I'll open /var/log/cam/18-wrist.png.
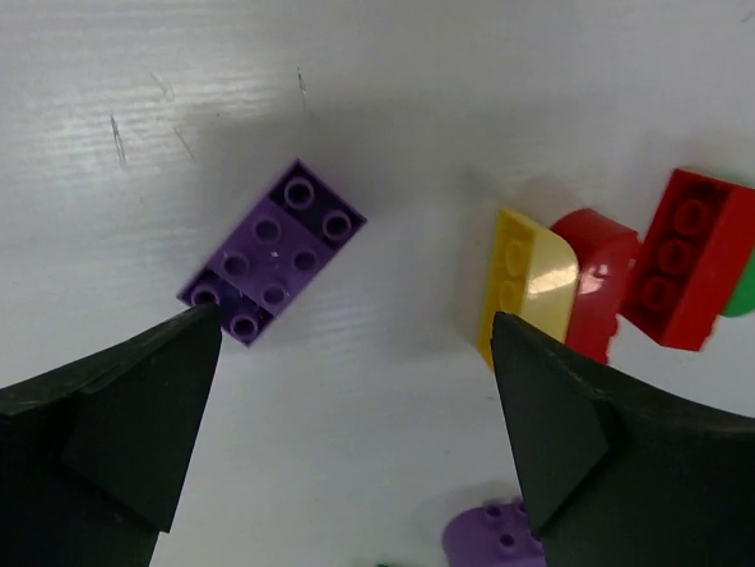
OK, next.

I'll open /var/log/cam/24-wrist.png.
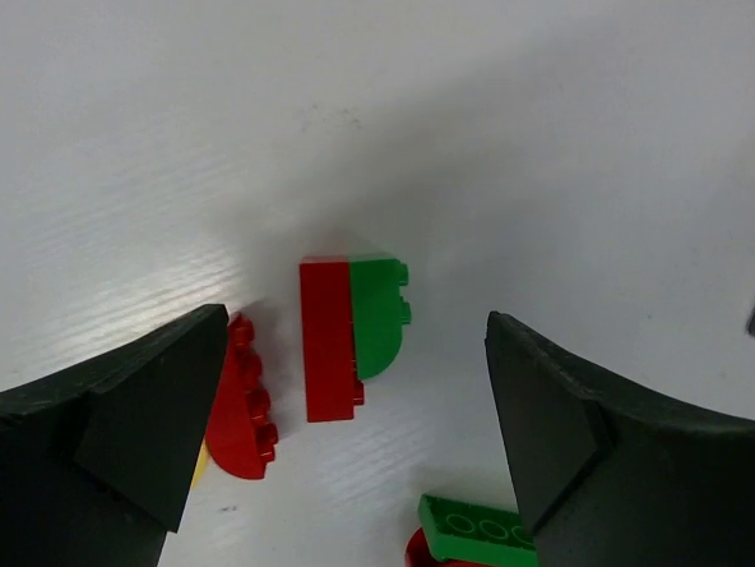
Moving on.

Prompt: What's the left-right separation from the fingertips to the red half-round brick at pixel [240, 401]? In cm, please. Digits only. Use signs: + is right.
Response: -4.6

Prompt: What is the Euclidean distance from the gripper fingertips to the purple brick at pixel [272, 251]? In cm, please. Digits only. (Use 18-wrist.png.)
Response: 4.0

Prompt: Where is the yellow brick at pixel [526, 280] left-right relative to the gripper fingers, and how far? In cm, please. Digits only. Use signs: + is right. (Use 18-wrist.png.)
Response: 5.9

